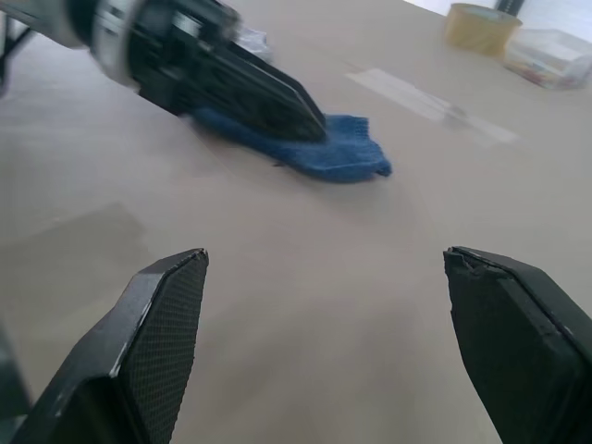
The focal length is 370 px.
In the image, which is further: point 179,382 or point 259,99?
point 259,99

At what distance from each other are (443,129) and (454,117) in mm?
37

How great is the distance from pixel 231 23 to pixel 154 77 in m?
0.05

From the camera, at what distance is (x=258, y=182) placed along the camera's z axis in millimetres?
239

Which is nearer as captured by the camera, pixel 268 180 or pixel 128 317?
pixel 128 317

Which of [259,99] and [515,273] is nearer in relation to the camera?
[515,273]

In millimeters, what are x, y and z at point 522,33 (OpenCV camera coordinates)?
(338, -276, 524)

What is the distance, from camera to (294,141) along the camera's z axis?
20.3 centimetres

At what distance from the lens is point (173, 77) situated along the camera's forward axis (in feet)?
0.62

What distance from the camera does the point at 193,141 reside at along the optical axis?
0.27 metres

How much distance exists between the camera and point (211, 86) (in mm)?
190

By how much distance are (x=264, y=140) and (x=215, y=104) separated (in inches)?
2.59

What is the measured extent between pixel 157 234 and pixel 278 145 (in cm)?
10.5

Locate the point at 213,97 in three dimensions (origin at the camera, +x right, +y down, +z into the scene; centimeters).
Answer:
(-4.2, -6.7, 19.4)

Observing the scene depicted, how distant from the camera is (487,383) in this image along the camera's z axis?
0.248 feet

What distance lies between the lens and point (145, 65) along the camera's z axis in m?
0.19

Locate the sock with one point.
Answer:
(320, 151)

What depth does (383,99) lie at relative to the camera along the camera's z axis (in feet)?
1.20
